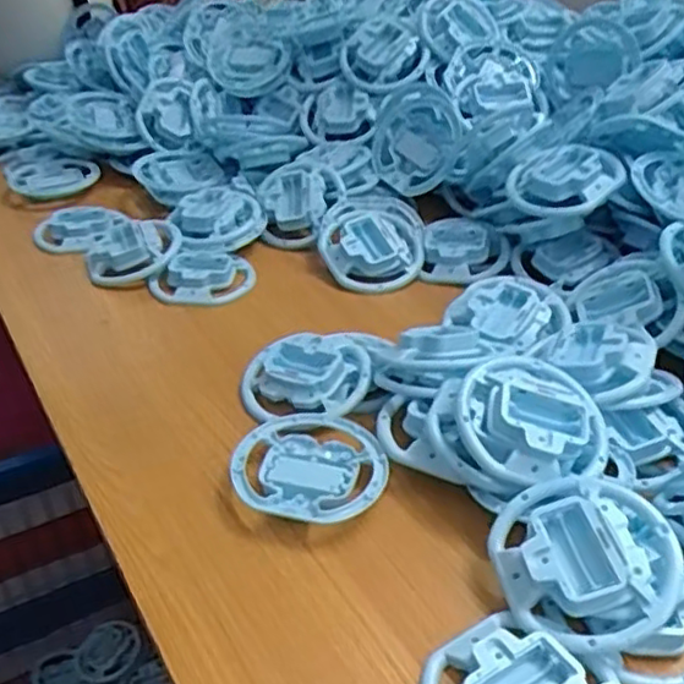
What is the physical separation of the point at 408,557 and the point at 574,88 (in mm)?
589

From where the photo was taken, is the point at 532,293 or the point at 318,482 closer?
the point at 318,482

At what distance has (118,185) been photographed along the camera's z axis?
0.931 m

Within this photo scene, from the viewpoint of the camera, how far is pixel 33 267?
811mm

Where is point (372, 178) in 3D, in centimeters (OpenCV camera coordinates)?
(3.3, -18.1, 85.4)

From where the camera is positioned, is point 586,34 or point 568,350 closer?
point 568,350

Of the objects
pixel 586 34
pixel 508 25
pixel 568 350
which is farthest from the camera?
pixel 508 25

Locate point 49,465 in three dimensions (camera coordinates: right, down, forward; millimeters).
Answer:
(-384, 162, 974)

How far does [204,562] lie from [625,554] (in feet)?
0.822

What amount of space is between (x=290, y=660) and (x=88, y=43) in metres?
0.954

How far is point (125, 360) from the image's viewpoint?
0.649m

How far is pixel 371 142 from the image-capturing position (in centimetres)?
87.9

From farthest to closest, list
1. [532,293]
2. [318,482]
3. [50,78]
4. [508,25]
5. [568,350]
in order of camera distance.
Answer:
[50,78], [508,25], [532,293], [568,350], [318,482]

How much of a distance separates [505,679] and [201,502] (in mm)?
226

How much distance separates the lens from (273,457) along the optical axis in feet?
1.748

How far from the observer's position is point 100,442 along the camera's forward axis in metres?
0.568

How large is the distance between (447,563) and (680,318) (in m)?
0.291

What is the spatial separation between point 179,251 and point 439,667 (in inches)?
19.46

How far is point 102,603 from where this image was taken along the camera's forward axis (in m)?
1.135

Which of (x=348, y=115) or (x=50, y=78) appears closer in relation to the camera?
(x=348, y=115)

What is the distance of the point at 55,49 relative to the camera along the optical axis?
4.220 ft

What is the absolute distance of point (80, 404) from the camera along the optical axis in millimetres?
606

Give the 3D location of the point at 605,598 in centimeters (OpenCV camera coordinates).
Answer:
(14.2, 13.9, 41.1)
